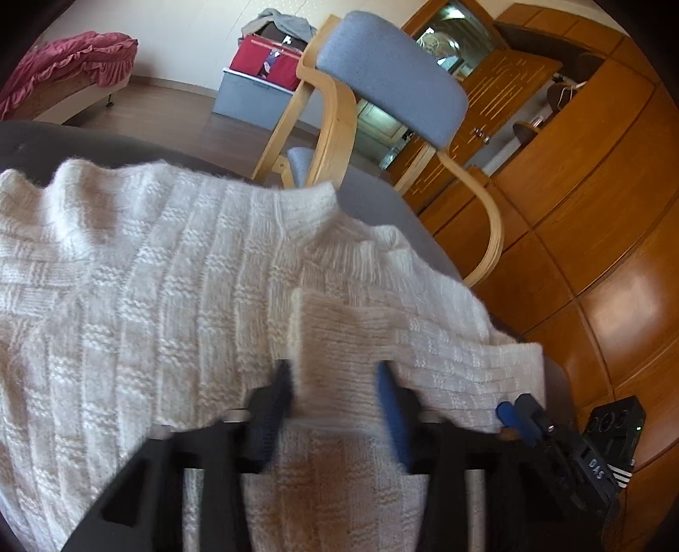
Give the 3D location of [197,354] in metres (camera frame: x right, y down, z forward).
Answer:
(-0.065, 0.028, 0.111)

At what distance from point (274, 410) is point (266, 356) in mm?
49

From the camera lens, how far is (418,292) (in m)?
0.239

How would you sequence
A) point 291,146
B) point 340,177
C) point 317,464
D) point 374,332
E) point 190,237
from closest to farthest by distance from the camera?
point 317,464 → point 190,237 → point 374,332 → point 340,177 → point 291,146

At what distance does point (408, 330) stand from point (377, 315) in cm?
3.1

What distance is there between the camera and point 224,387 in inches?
4.30

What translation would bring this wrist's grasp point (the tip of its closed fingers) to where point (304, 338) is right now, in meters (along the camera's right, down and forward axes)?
(-0.016, -0.011, 0.011)

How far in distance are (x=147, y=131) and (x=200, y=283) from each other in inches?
62.77

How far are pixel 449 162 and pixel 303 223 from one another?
2.293 ft

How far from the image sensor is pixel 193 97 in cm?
141.0

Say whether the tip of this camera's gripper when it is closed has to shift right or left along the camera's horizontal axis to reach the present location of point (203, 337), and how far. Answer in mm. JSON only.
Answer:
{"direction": "left", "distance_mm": 64}

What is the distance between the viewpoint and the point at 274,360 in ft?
0.430

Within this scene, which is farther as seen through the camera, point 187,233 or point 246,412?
point 187,233

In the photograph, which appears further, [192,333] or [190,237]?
[190,237]

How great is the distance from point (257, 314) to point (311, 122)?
93.51 inches

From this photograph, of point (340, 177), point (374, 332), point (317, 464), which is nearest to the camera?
point (317, 464)

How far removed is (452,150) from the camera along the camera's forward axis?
1.732 metres

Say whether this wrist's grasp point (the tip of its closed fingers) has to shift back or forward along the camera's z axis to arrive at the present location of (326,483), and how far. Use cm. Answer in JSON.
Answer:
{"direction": "back", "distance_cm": 2.6}

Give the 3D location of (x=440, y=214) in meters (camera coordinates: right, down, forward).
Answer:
(0.663, -0.502, 1.462)

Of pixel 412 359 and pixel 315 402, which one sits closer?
pixel 315 402

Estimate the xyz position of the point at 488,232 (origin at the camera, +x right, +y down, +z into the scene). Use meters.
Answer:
(0.795, -0.324, 1.139)

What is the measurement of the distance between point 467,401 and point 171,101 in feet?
7.417

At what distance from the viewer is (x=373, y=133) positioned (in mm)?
2670

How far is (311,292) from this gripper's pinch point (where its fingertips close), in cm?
5.1

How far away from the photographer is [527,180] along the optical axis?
94.3 cm

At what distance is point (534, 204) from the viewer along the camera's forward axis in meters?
0.907

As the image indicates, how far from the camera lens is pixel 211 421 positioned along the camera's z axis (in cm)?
9.7
